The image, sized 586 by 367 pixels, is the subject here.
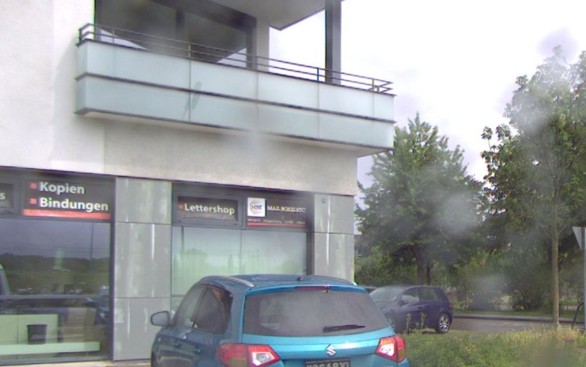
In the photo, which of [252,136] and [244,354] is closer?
[244,354]

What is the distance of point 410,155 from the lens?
106 feet

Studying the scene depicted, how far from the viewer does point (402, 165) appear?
1280 inches

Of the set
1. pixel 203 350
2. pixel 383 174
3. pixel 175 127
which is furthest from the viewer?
pixel 383 174

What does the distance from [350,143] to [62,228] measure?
5585mm

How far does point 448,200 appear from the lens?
32166 mm

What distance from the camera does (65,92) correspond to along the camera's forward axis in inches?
443

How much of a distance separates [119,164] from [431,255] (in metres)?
32.7

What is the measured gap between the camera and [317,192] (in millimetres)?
12726

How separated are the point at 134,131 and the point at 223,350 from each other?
743 cm

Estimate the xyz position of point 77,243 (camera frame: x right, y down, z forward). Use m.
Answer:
(-3.57, 1.00, 11.21)

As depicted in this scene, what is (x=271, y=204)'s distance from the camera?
1256 centimetres

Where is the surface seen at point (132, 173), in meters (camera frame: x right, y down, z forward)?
(-2.72, -0.14, 11.49)

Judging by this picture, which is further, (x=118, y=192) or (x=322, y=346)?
(x=118, y=192)

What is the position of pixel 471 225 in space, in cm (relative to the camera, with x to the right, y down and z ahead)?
(926, 202, 3149)

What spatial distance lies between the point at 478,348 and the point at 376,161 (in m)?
29.7

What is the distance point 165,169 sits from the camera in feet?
38.3

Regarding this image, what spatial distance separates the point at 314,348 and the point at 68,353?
24.6 feet

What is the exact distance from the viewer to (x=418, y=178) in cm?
3322

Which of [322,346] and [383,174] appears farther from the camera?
[383,174]

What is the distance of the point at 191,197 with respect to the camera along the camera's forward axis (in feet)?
39.9

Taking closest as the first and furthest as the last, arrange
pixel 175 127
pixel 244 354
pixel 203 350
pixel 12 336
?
pixel 244 354
pixel 203 350
pixel 12 336
pixel 175 127

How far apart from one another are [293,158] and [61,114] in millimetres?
4063
